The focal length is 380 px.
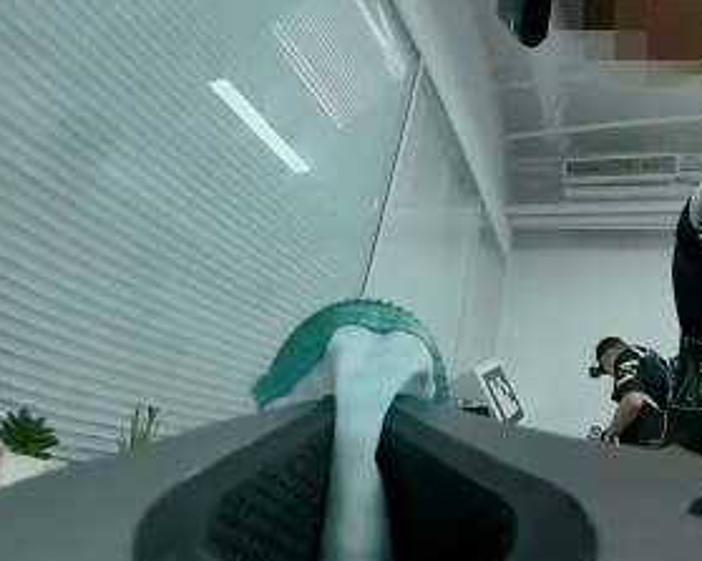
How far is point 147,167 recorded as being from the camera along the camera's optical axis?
0.549 metres

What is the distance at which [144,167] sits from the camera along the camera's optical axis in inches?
21.46

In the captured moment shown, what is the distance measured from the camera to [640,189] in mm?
2554

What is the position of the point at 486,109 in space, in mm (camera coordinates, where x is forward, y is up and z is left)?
(2365, 1154, -957)

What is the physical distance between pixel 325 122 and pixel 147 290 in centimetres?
61.9

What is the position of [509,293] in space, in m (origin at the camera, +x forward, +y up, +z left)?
(3.255, -0.141, -1.388)

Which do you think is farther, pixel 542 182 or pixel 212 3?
pixel 542 182

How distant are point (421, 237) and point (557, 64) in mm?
1866

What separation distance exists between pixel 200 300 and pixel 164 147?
284 mm

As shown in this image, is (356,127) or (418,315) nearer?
(356,127)

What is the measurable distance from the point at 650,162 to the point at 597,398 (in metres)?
1.832

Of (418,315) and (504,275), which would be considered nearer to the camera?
(418,315)

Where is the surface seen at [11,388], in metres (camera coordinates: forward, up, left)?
(0.417, -0.170, 0.454)

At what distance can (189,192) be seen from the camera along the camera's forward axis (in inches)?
24.65

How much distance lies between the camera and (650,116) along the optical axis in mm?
2301

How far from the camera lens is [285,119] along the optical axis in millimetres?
807

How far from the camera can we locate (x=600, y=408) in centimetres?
263.2

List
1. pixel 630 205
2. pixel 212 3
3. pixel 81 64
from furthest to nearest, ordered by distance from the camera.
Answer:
pixel 630 205, pixel 212 3, pixel 81 64

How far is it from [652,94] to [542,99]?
837 mm

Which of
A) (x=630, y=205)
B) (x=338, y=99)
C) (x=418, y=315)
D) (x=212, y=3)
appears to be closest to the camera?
(x=212, y=3)

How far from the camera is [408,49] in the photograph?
1.319m

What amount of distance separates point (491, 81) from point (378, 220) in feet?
6.667

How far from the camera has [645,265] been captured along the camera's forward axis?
2.880m
